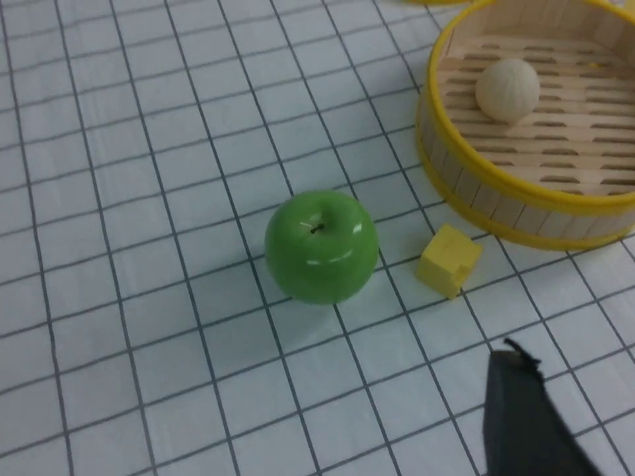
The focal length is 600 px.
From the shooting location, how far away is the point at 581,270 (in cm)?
45.6

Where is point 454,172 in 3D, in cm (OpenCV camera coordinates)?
(10.6, -5.1, 45.6)

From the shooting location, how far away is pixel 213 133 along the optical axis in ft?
1.726

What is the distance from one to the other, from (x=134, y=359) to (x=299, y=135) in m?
0.231

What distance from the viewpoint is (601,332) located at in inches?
16.83

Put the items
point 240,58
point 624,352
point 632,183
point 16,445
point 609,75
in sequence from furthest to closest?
point 240,58
point 609,75
point 632,183
point 624,352
point 16,445

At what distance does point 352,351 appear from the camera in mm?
422

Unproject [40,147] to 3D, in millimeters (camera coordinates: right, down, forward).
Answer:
(-228, -75, 516)

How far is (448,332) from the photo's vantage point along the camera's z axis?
0.429 meters

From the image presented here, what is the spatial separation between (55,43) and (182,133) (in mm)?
163

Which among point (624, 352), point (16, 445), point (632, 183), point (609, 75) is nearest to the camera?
point (16, 445)

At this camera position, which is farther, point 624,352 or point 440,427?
point 624,352

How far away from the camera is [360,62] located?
0.573 m

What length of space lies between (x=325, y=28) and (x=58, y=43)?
249 mm

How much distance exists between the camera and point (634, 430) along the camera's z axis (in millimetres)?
390

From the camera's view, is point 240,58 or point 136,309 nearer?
point 136,309

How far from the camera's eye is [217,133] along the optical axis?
0.527 m

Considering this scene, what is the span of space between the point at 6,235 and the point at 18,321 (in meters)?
0.075

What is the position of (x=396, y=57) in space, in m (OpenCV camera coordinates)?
(0.077, -0.176, 0.578)

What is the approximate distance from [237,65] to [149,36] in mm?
92

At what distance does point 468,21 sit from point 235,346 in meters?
0.339

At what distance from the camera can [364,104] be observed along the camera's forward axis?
54.7cm
